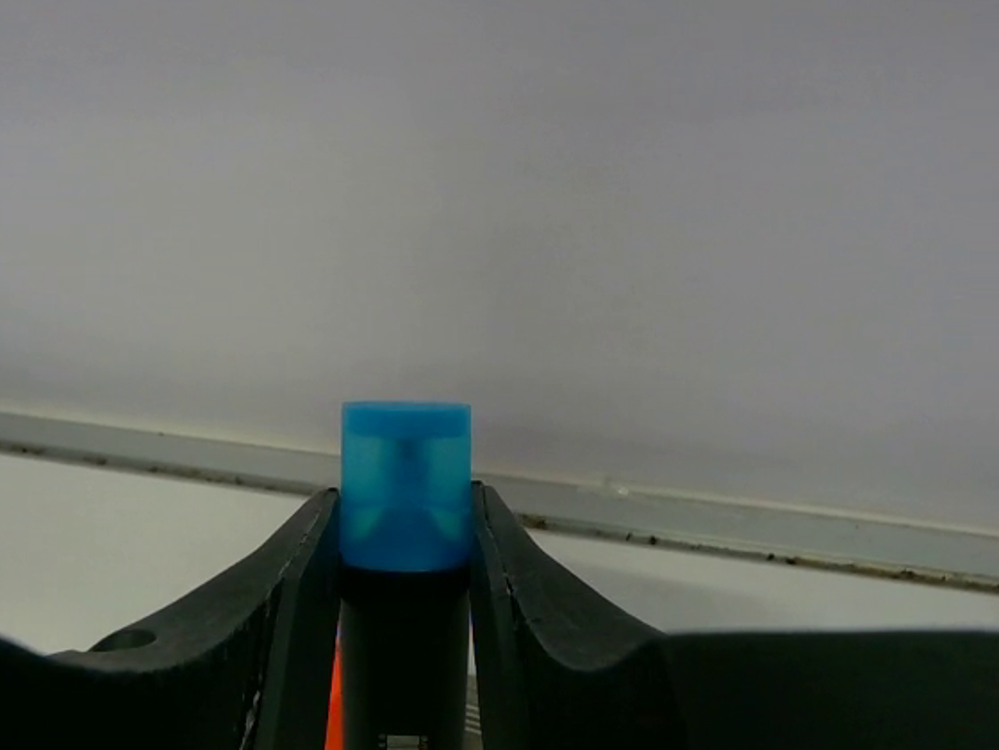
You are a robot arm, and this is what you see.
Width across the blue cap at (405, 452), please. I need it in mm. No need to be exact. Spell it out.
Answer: Twenty-three millimetres
